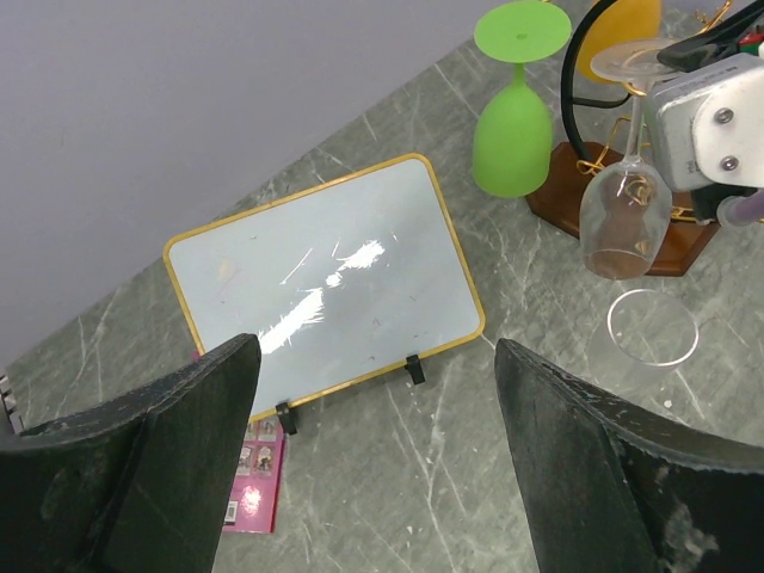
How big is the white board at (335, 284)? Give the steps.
Physical size ≈ 29.6 cm
Endpoints: (193, 336), (456, 241)
Size in pixels = sqrt((456 - 193)^2 + (336 - 241)^2) = 280 px
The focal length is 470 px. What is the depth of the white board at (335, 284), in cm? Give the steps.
Depth = focal length * physical size / size in pixels = 470 * 29.6 / 280 = 49.7 cm
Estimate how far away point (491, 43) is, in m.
0.373
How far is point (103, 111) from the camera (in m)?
0.496
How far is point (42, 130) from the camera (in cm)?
47.1
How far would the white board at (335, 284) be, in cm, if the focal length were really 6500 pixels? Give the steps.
Depth = focal length * physical size / size in pixels = 6500 * 29.6 / 280 = 687.1 cm
